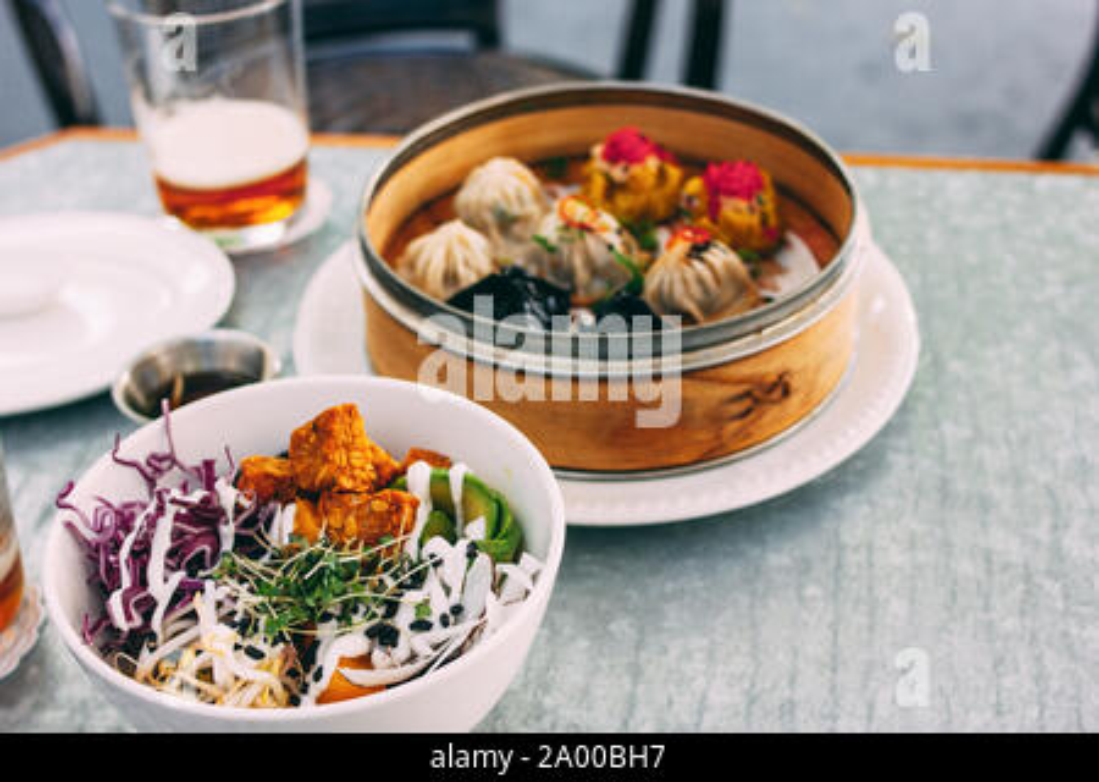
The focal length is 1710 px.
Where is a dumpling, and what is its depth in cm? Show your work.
Position in the image: (699, 279)
Edges: (648, 272), (758, 292)
Apparent size = √((758 − 648)² + (292 − 272)²) = 112 px
Physical size ≈ 4.9 cm
Depth = focal length × physical size ÷ apparent size = 1710 × 4.9 ÷ 112 = 74.8 cm
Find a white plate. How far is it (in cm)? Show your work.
Position in the image: (699, 487)
Edges: (299, 365), (885, 419)
Apparent size = √((885 − 299)² + (419 − 365)²) = 588 px
Physical size ≈ 24.2 cm
Depth = focal length × physical size ÷ apparent size = 1710 × 24.2 ÷ 588 = 70.4 cm
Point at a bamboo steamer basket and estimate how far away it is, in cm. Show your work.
Position in the image: (645, 367)
Edges: (362, 240), (855, 338)
Apparent size = √((855 − 362)² + (338 − 240)²) = 503 px
Physical size ≈ 19.7 cm
Depth = focal length × physical size ÷ apparent size = 1710 × 19.7 ÷ 503 = 67.0 cm
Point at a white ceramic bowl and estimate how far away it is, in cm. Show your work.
Position in the image: (269, 436)
Edges: (45, 577), (562, 524)
Apparent size = √((562 − 45)² + (577 − 524)²) = 520 px
Physical size ≈ 18.1 cm
Depth = focal length × physical size ÷ apparent size = 1710 × 18.1 ÷ 520 = 59.5 cm
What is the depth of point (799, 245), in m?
0.810
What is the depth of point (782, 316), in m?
0.659
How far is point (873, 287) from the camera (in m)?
0.780
